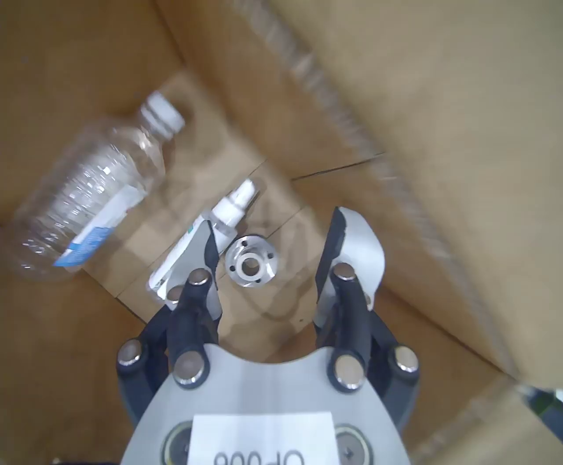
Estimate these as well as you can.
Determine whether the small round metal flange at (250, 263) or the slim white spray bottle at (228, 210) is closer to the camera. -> the slim white spray bottle
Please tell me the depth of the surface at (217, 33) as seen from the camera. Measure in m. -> 0.092 meters
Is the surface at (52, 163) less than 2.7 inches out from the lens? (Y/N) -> N
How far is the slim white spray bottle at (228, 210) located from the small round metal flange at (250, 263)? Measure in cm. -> 6.4 centimeters
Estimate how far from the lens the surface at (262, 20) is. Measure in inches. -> 2.5 inches
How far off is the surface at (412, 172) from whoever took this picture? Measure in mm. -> 68 millimeters
